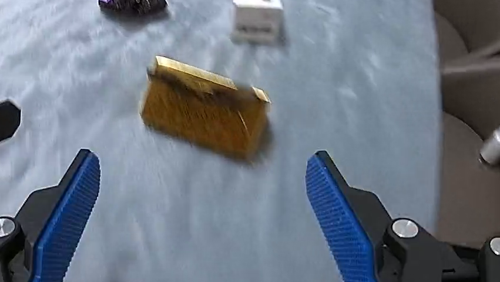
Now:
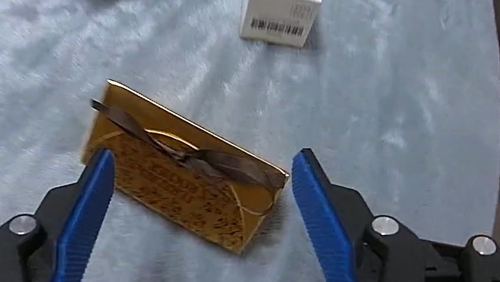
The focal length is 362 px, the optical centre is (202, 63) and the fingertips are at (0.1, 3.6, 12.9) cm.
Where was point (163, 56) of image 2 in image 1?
[182, 55]
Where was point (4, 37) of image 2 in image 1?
[68, 53]
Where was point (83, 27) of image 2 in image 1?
[125, 43]
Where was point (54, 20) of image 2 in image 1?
[102, 40]
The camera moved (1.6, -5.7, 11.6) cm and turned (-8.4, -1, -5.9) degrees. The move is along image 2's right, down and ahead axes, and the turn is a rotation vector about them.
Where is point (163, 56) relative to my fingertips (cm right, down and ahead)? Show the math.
Match in image 1: (182, 55)
Lens distortion: small
Without the rotation = (182, 55) rotated by (8.4, 1, 5.9) degrees = (192, 0)
Disparity in y = 0 − 56 = -56 px
Pixels from centre = 0 − 63 = -63 px
Depth = (focal length × move down − pixels from centre × move ahead) ÷ disparity = (362 × (-5.7) − (-63) × 11.6) ÷ (-56) = (-2063.4 − (-730.8)) ÷ (-56) = -1332.6 ÷ (-56) = 23.8 cm
Right of the camera = (x − centre x) × depth ÷ focal length = (163 − 202) × 23.8 ÷ 362 = -2.6 cm
Down from the camera = (y − centre y) × depth ÷ focal length = (56 − 63) × 23.8 ÷ 362 = -0.5 cm
Offset = (right, down, depth) − fingertips = (-2.6, -0.5, 23.8) − (0.1, 3.6, 12.9) = (-2.7, -4.1, 10.9) cm
If I closed now, would that point be between the fingertips? no
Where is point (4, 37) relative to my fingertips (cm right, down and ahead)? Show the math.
Match in image 1: (68, 53)
Lens distortion: too large to triangulate
Depth ≈ 23.5 cm
Right of the camera ≈ -14.3 cm
Down from the camera ≈ -1.9 cm
Offset = (right, down, depth) − fingertips = (-14.3, -1.9, 23.5) − (0.1, 3.6, 12.9) = (-14.4, -5.5, 10.6) cm
If I closed now, would that point be between the fingertips? no
